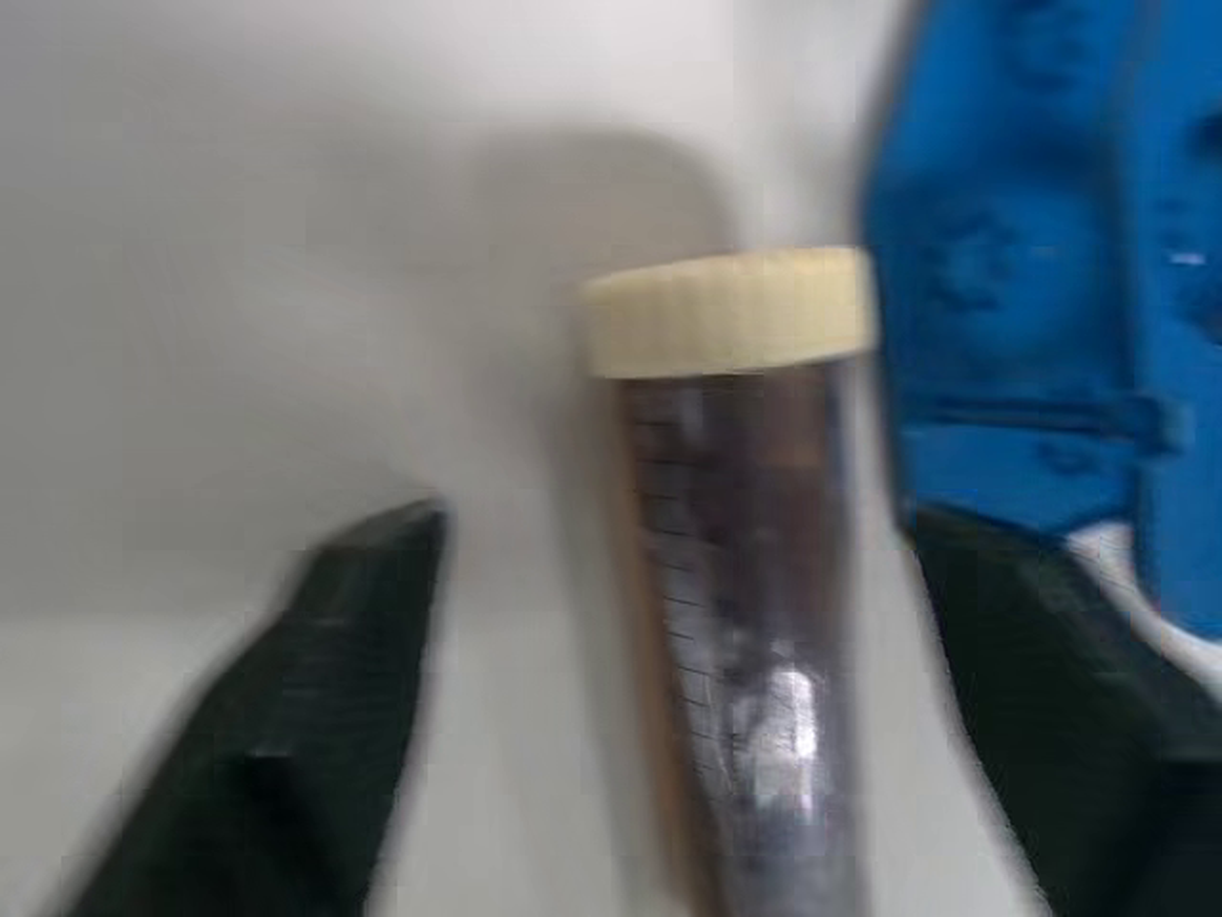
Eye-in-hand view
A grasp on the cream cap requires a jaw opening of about 0.013 metres.
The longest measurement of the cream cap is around 0.036 metres.
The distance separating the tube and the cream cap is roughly 0.039 metres.
